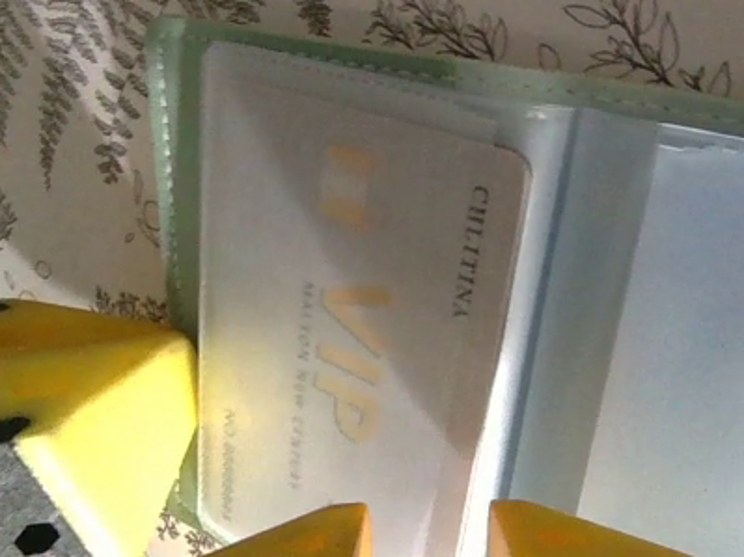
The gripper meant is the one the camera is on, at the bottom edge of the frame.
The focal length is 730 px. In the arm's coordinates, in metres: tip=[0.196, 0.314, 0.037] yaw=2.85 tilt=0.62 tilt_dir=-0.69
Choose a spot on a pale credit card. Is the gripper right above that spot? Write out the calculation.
Pale credit card: at (360, 239)
Going straight down, the gripper lands at: (475, 497)
Gap right in the image ≈ -0.017 m
Gap up in the image ≈ 0.036 m
Image right, in the arm's axes = (cos(yaw), sin(yaw)) = (cos(2.85), sin(2.85)) = (-0.958, 0.287)
Image up, in the arm's axes = (-sin(yaw), cos(yaw)) = (-0.287, -0.958)
Move = gap right × image right + gap up × image up = -0.017 × (-0.958, 0.287) + 0.036 × (-0.287, -0.958) = (0.006, -0.039) m
Target = tip + move = (0.196, 0.314) + (0.006, -0.039) = (0.202, 0.275) m
Distance to move = √(0.006² + (-0.039)²) = 0.039 m
Lined up (within 0.02 m)? 0.039 ≥ 0.02, so no
